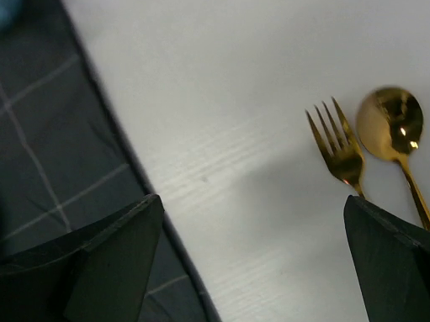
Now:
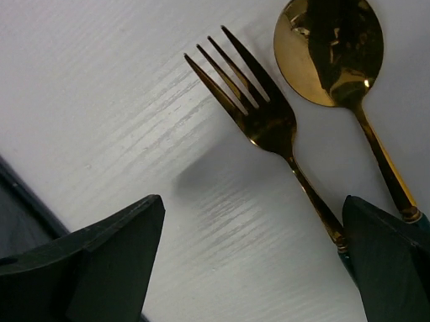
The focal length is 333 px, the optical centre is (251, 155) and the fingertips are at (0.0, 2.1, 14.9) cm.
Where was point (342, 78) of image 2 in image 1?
[398, 142]
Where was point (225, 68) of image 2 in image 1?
[327, 123]
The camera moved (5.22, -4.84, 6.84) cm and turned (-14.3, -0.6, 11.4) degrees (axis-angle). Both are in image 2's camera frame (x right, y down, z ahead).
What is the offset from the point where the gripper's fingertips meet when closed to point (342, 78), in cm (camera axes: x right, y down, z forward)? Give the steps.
In image 1: (398, 142)
Lens distortion: small
Without the rotation = (398, 142) rotated by (14.3, 0.6, -11.4) degrees = (396, 25)
Parallax in x = 396 - 342 = 54 px
Pixels from centre = 396 - 251 = 145 px
Depth = (focal length · move right - pixels from centre · move ahead) / parallax = (333 · 5.22 - 145 · 6.84) / 54 = (1738.26 - 991.8) / 54 = 746.46 / 54 = 13.8 cm
Right of the camera = (x - centre x) · depth / focal length = (342 - 251) · 13.8 / 333 = 3.8 cm
Down from the camera = (y - centre y) · depth / focal length = (78 - 155) · 13.8 / 333 = -3.2 cm
From the fingertips = (right, down, depth) - fingertips = (3.8, -3.2, 13.8) - (0.0, 2.1, 14.9) = (3.8, -5.3, -1.1) cm
Between the fingers? no
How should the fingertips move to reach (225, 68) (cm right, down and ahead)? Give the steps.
In image 1: (327, 123)
Lens distortion: small
Without the rotation = (327, 123) rotated by (14.3, 0.6, -11.4) degrees = (319, 19)
Parallax in x = 319 - 225 = 94 px
Pixels from centre = 319 - 251 = 68 px
Depth = (focal length · move right - pixels from centre · move ahead) / parallax = (333 · 5.22 - 68 · 6.84) / 94 = (1738.26 - 465.12) / 94 = 1273.14 / 94 = 13.5 cm
Right of the camera = (x - centre x) · depth / focal length = (225 - 251) · 13.5 / 333 = -1.1 cm
Down from the camera = (y - centre y) · depth / focal length = (68 - 155) · 13.5 / 333 = -3.5 cm
From the fingertips = (right, down, depth) - fingertips = (-1.1, -3.5, 13.5) - (0.0, 2.1, 14.9) = (-1.1, -5.6, -1.4) cm
Between the fingers? no
